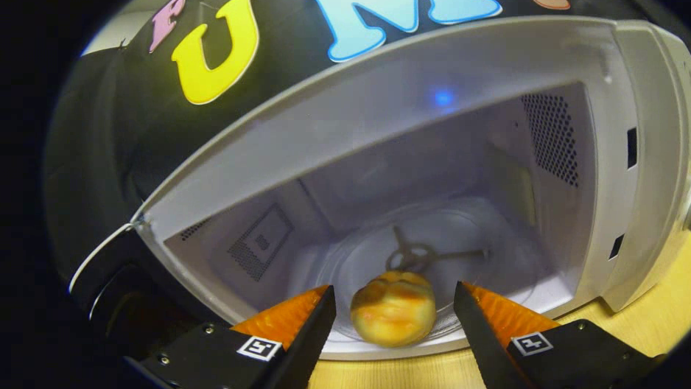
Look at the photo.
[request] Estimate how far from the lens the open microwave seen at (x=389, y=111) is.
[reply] 73 millimetres
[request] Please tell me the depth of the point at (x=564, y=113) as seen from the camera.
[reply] 77 millimetres
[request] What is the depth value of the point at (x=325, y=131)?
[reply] 81 millimetres
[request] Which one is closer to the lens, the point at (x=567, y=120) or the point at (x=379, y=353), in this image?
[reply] The point at (x=567, y=120)
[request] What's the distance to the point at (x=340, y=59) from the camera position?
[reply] 376 millimetres
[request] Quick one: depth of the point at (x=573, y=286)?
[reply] 102 millimetres
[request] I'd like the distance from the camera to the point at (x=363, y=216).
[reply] 389 millimetres
